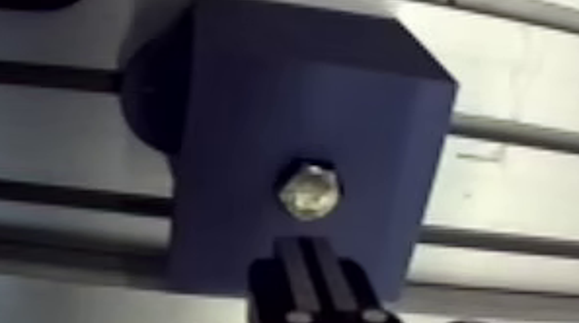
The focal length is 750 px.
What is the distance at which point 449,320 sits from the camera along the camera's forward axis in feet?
1.029

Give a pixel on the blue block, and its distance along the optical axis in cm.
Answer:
[283, 74], 19.8 cm

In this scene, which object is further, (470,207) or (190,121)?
(470,207)

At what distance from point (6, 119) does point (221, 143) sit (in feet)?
0.355

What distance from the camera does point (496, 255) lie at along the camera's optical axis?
0.318 meters

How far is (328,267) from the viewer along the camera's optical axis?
162mm

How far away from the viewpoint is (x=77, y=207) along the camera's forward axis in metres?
0.288

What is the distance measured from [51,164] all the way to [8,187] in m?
0.024

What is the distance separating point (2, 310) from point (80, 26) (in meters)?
0.125

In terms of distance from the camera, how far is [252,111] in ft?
0.660

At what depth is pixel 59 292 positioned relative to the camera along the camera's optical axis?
0.289m

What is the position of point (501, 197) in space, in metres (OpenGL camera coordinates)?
(0.089, -0.014, -0.304)

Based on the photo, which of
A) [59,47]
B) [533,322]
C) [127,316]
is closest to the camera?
[59,47]

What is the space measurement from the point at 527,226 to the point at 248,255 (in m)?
0.148

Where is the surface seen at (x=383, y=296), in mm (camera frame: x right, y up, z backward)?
(30, -42, -231)

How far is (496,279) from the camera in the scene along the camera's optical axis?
0.323 m

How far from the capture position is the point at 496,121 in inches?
11.64

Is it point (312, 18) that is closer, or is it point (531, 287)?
point (312, 18)
